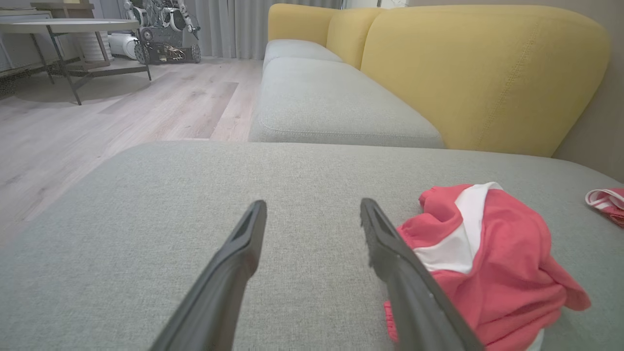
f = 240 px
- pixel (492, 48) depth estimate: 58.6 centimeters
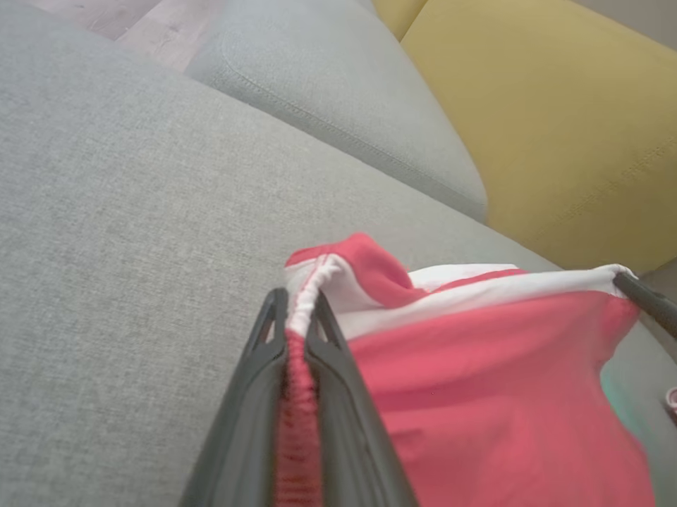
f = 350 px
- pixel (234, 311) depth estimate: 16.0 centimeters
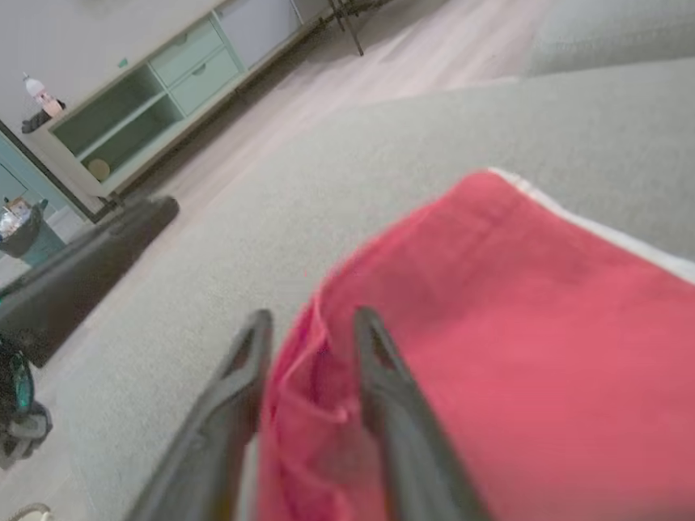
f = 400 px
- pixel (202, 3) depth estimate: 225.9 centimeters
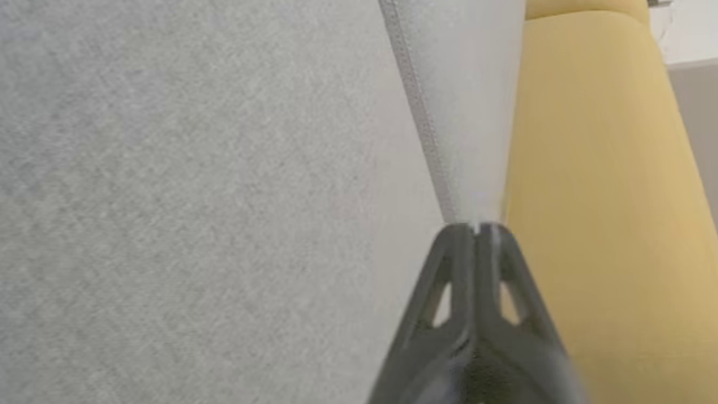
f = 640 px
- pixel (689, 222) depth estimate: 89.5 centimeters
